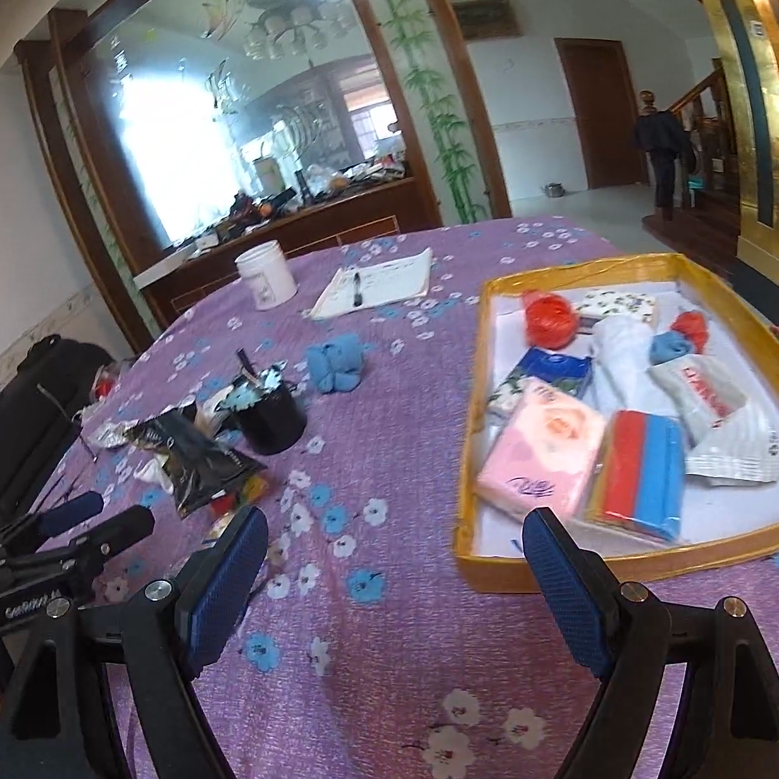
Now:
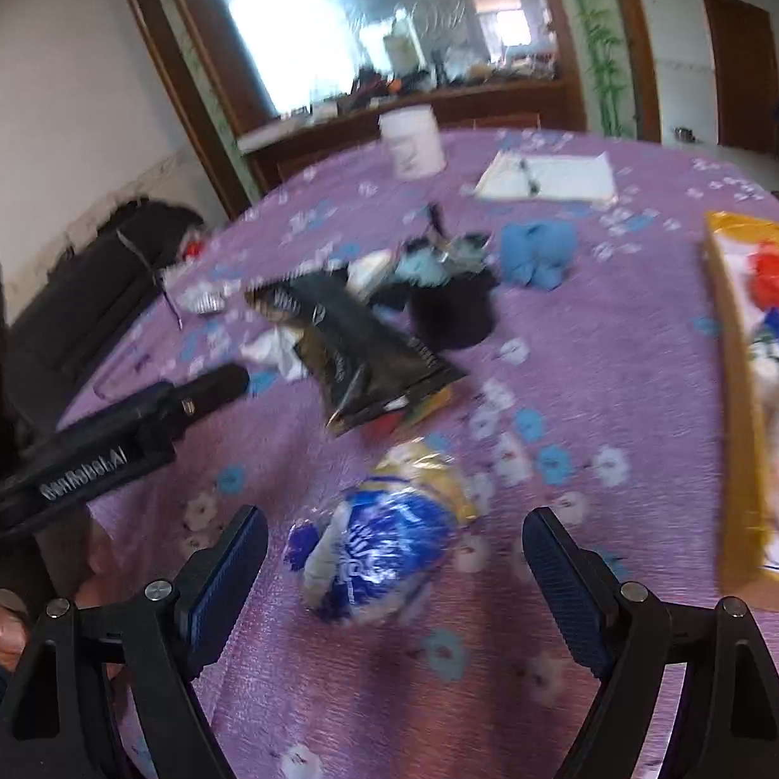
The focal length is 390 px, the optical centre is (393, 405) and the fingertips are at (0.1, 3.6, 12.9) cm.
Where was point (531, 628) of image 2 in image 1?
[314, 627]
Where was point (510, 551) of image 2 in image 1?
[301, 580]
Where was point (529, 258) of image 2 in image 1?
[328, 370]
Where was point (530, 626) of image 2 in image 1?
[308, 624]
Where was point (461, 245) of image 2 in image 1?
[267, 374]
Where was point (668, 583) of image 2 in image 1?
[417, 585]
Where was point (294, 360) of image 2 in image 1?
[166, 476]
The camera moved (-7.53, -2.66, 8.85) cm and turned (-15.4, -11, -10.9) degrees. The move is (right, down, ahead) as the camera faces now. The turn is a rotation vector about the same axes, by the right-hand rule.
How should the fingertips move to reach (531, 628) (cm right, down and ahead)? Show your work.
Same point in image 1: (314, 627)
Lens distortion: too large to triangulate
Depth by eye ≈ 12.9 cm
Right of the camera ≈ 5.5 cm
Down from the camera ≈ 8.8 cm
From the fingertips = (right, down, depth) - fingertips = (5.5, 8.8, 12.9) - (0.1, 3.6, 12.9) = (5.4, 5.2, 0.0) cm
If I closed now, would that point be between the fingertips? no
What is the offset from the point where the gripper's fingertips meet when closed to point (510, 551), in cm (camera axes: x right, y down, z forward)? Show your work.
Same point in image 1: (301, 580)
Lens distortion: too large to triangulate
Depth by eye ≈ 15.5 cm
Right of the camera ≈ 5.1 cm
Down from the camera ≈ 6.3 cm
From the fingertips = (right, down, depth) - fingertips = (5.1, 6.3, 15.5) - (0.1, 3.6, 12.9) = (5.0, 2.7, 2.6) cm
If I closed now, would that point be between the fingertips? no
